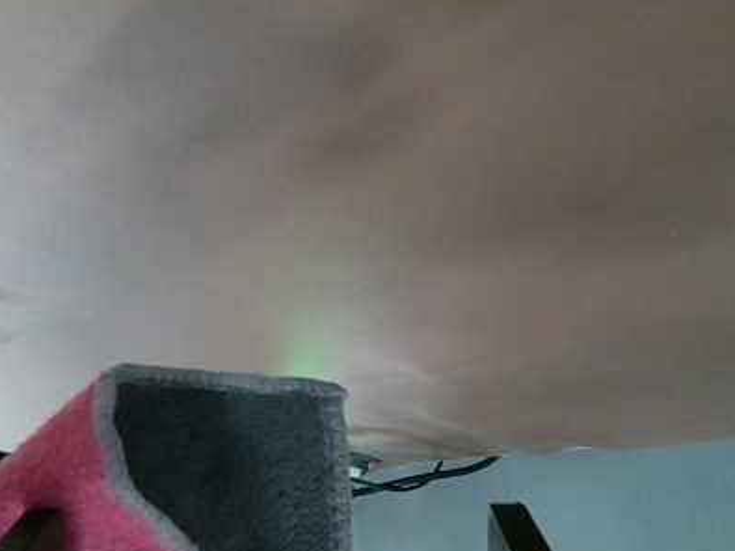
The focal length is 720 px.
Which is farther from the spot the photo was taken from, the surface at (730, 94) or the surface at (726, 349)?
Checking the surface at (730, 94) against the surface at (726, 349), the farther from the camera turns out to be the surface at (726, 349).
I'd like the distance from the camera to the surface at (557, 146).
The surface at (557, 146) is at a depth of 36.7 cm.
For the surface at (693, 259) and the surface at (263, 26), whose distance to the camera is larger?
Of the two, the surface at (693, 259) and the surface at (263, 26), the farther is the surface at (693, 259).
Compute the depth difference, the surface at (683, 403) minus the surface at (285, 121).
The offset in depth of the surface at (683, 403) relative to the surface at (285, 121) is 35.6 cm.
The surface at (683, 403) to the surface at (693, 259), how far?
The actual distance between the surface at (683, 403) and the surface at (693, 259) is close to 31.5 cm.
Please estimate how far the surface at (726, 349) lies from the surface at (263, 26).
Going straight from the surface at (726, 349) to the surface at (263, 26) covers 46.3 cm.
